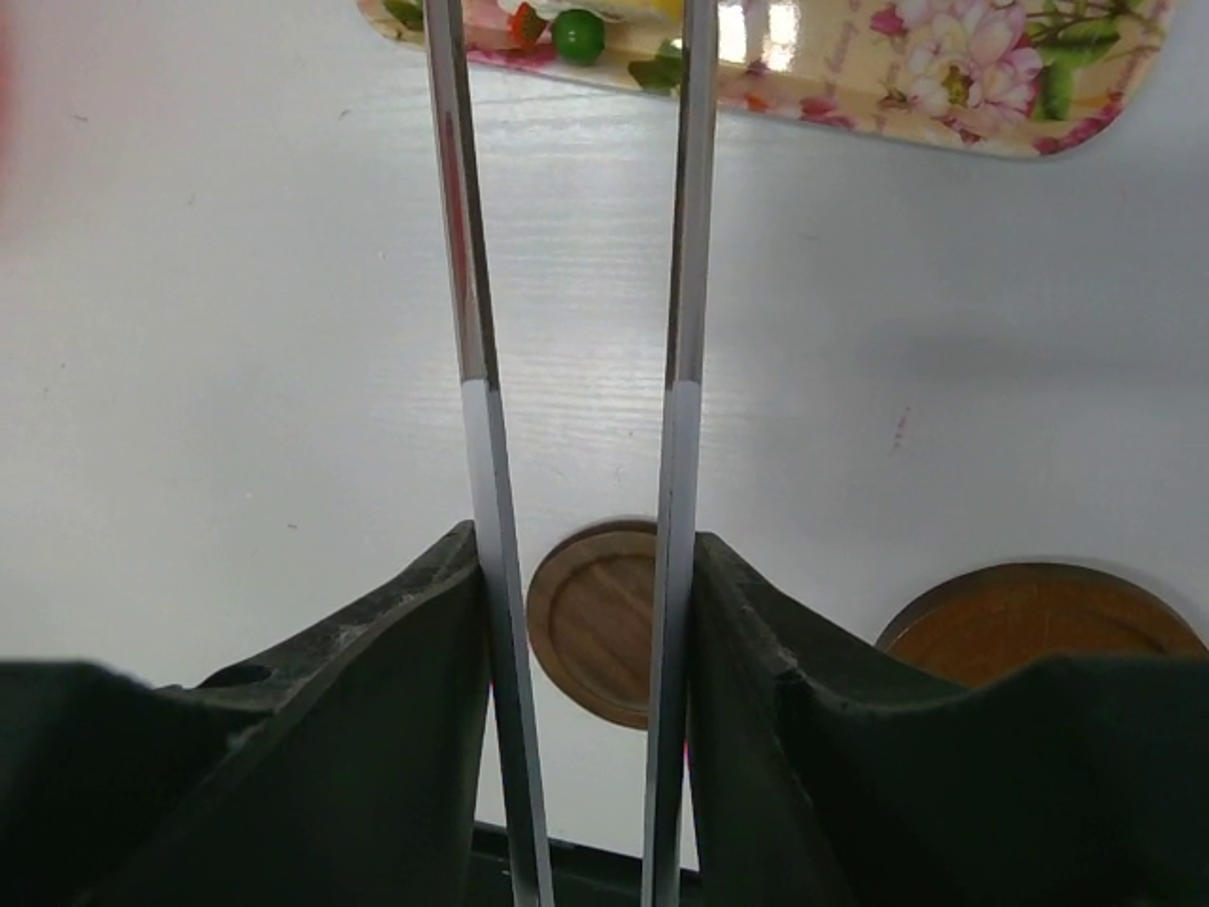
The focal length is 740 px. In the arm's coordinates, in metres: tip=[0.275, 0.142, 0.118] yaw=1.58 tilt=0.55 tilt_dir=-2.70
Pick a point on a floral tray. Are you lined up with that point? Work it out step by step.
Floral tray: pixel (992, 76)
Where the gripper would land: (672, 389)
Gap right in the image ~ 0.081 m
Gap up in the image ~ 0.093 m
Image right, in the arm's axes = (cos(yaw), sin(yaw)) = (cos(1.58), sin(1.58)) = (-0.009, 1.000)
Image up, in the arm's axes = (-sin(yaw), cos(yaw)) = (-1.000, -0.009)
Move = gap right * image right + gap up * image up = 0.081 * (-0.009, 1.000) + 0.093 * (-1.000, -0.009) = (-0.094, 0.080) m
New position = tip + move = (0.275, 0.142) + (-0.094, 0.080) = (0.181, 0.222) m
Length of the move = sqrt((-0.094)**2 + 0.080**2) = 0.123 m
Lined up (within 0.02 m)? 0.123 >= 0.02, so no
